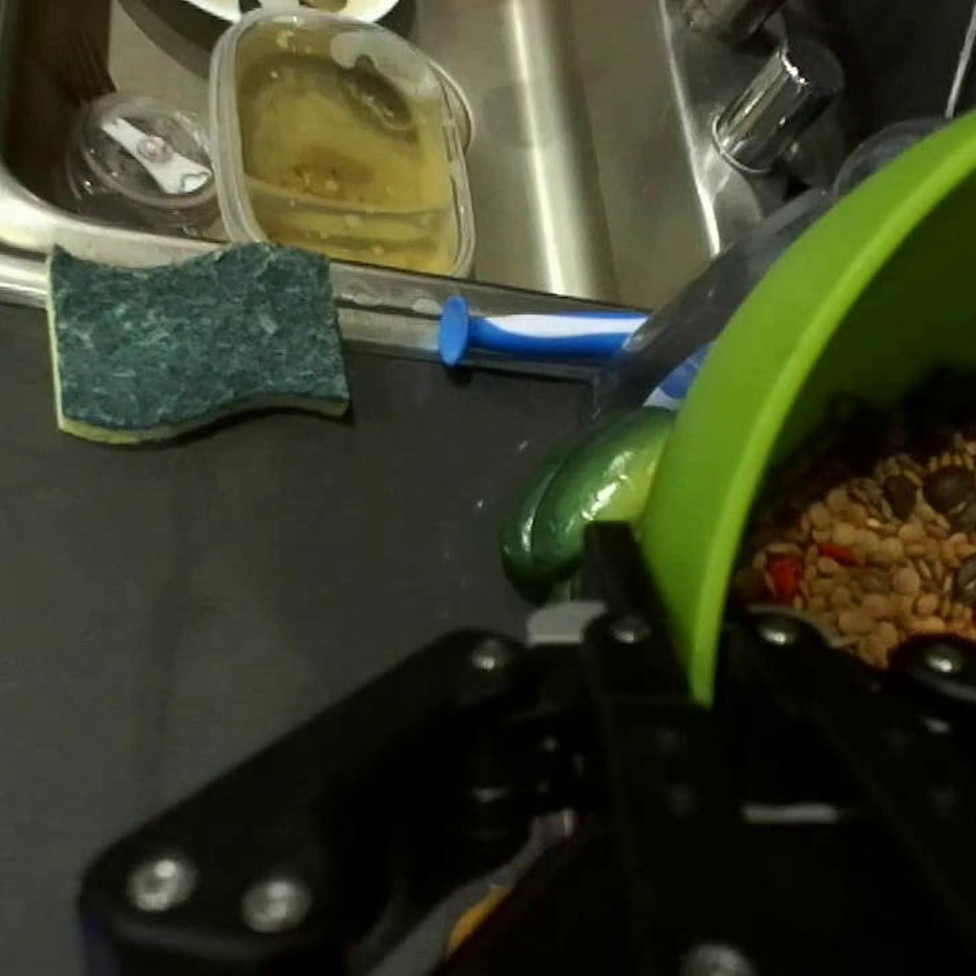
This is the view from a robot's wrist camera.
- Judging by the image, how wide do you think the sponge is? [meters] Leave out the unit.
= 0.067
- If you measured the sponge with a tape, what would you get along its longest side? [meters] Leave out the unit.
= 0.106
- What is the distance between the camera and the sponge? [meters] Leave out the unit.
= 0.374
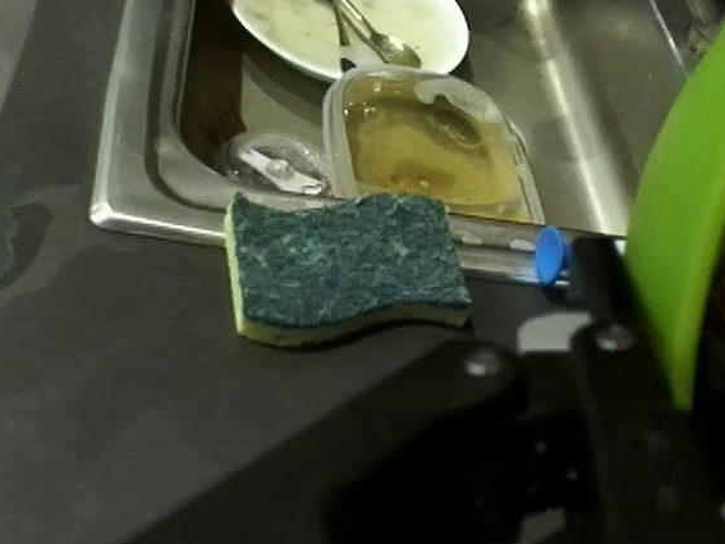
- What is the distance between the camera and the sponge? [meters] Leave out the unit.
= 0.430
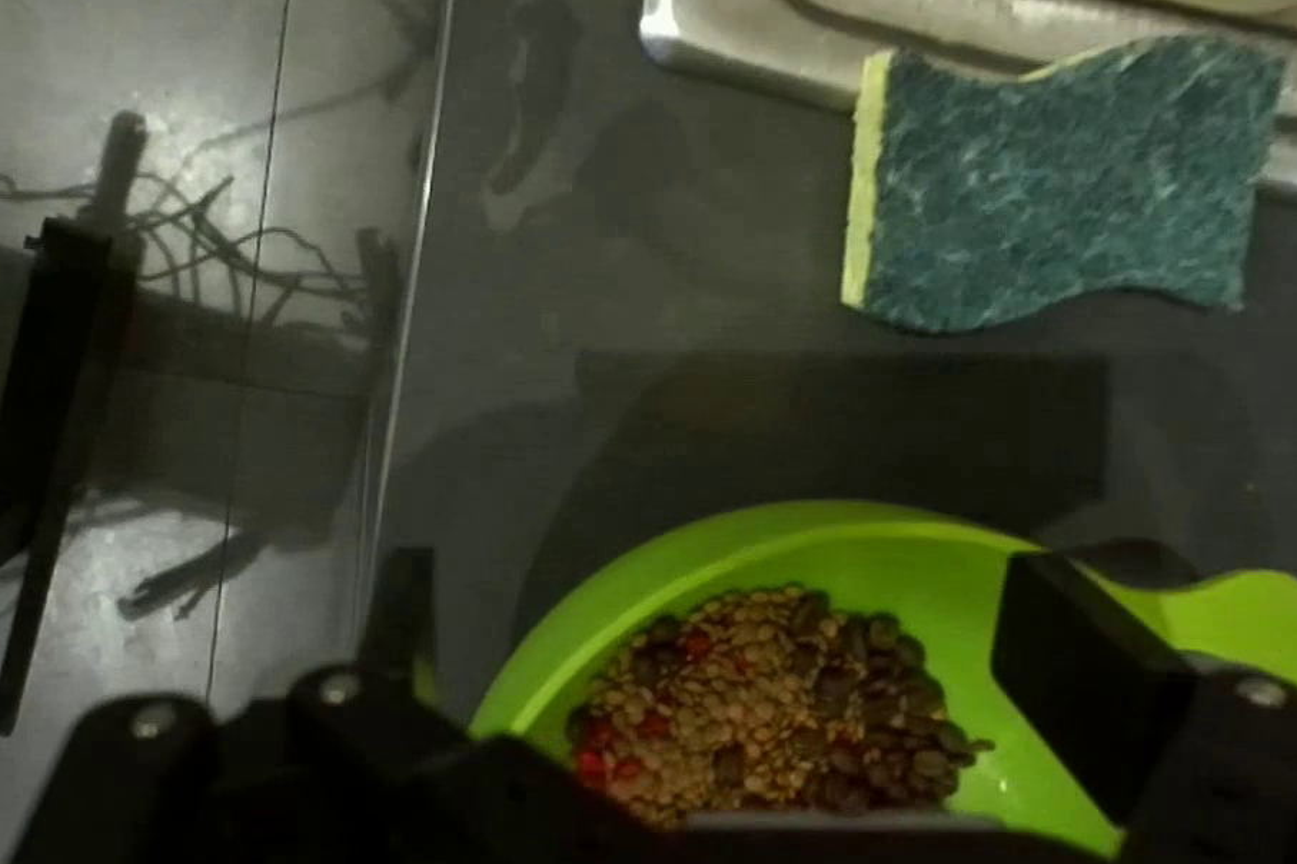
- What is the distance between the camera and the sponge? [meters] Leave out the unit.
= 0.273
